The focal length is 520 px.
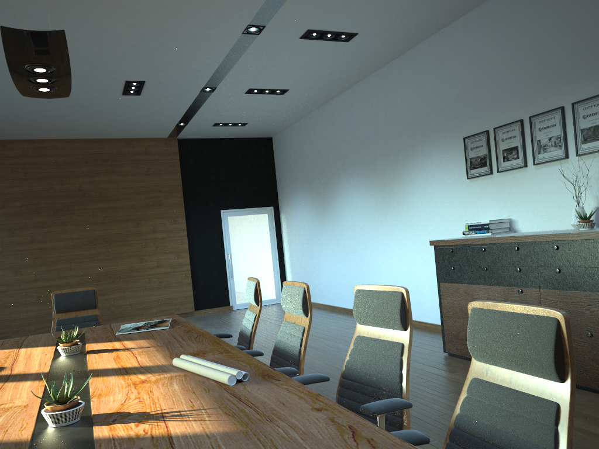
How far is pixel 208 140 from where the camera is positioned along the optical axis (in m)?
11.0

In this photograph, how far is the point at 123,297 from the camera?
1019 centimetres

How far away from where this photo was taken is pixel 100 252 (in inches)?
396

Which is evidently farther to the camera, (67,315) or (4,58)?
(4,58)

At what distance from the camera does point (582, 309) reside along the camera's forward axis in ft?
13.0

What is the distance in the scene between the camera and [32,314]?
9.57 meters

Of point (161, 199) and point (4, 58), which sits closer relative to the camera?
point (4, 58)

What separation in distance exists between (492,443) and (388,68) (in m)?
6.50

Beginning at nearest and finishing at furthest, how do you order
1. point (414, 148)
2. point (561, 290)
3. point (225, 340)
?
point (561, 290)
point (414, 148)
point (225, 340)

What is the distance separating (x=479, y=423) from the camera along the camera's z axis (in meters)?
1.66

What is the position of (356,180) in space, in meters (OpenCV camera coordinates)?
(0.92, -1.09, 8.37)

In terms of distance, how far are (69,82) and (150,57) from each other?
3.07 metres

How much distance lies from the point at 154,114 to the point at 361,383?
7397 mm

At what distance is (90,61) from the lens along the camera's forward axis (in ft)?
20.0

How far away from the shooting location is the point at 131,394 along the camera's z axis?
220cm

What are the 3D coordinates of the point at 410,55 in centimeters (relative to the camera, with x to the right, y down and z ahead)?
(146, -252, 678)

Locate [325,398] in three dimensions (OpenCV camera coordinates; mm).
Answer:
(95, 548, 1892)

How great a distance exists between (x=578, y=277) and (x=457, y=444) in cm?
279

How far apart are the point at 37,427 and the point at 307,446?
107cm

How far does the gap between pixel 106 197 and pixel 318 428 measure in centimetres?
947

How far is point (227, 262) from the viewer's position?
11.1 meters

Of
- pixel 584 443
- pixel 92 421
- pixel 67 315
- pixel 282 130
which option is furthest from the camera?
pixel 282 130

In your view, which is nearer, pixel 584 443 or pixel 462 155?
pixel 584 443
